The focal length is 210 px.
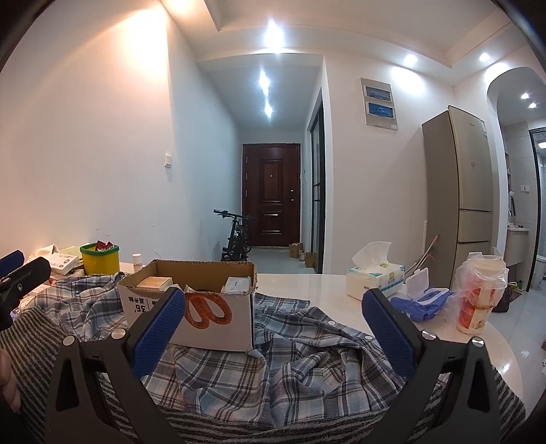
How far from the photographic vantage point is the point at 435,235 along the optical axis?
142.4 cm

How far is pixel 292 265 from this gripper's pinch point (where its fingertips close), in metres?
3.127

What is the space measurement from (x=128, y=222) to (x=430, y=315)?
132.5 centimetres

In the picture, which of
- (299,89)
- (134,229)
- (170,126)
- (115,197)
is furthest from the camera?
(299,89)

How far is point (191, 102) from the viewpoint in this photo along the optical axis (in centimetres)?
163.8

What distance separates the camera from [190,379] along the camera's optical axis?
0.188m

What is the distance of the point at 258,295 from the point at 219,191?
2.507 meters

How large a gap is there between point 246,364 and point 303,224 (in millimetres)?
3878

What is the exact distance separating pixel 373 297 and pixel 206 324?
0.750 ft

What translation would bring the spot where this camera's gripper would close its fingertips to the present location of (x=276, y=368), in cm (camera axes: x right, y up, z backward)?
(0.5, -14.3, -9.7)

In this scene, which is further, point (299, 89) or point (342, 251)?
point (299, 89)

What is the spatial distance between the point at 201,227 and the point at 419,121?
2.496 meters

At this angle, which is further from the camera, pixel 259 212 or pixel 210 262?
pixel 259 212

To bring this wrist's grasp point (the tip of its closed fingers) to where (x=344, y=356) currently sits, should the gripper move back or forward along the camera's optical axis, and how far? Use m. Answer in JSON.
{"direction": "forward", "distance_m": 0.079}

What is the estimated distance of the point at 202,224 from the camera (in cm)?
219.0

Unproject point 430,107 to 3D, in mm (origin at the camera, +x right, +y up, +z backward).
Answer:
(1636, 1247, -1420)

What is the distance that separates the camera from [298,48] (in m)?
1.444

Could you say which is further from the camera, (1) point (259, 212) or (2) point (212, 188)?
(1) point (259, 212)

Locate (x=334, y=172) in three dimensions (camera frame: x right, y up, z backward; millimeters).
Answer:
(492, 436, -1575)

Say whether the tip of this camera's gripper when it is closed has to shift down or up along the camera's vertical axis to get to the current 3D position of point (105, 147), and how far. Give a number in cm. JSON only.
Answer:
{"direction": "up", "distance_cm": 43.7}

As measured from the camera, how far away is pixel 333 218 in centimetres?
161.7

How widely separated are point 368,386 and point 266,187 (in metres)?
4.228

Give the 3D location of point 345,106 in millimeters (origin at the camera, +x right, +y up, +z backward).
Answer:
(624, 1039, -1500)

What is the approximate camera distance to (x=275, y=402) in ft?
0.510

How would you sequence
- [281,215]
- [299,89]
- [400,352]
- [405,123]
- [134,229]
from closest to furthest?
1. [400,352]
2. [134,229]
3. [405,123]
4. [299,89]
5. [281,215]

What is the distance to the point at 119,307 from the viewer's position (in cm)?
31.9

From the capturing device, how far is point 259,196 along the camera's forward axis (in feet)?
14.076
